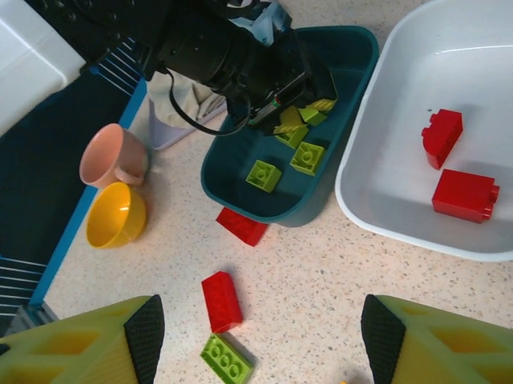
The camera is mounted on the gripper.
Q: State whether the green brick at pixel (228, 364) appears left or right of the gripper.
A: Left
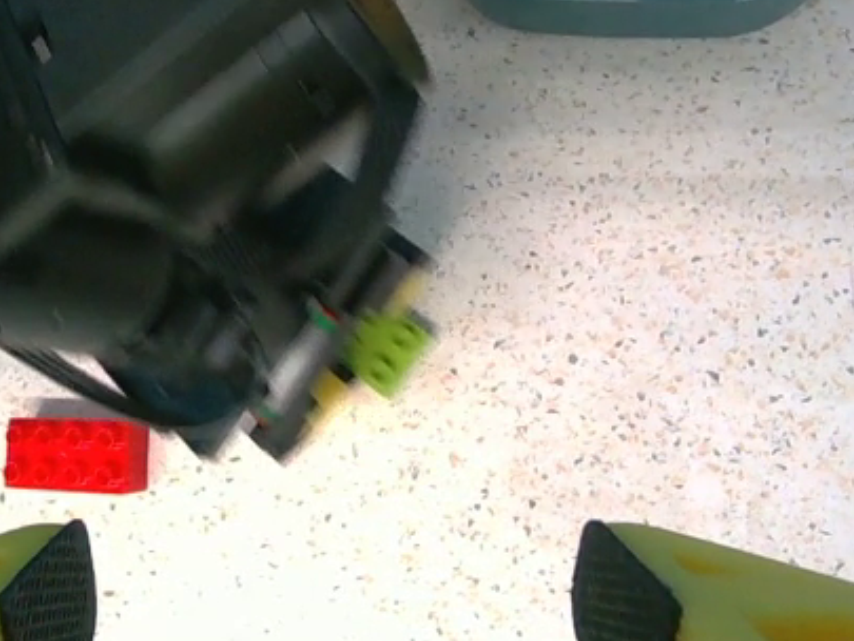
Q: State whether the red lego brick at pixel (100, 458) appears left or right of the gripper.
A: Left
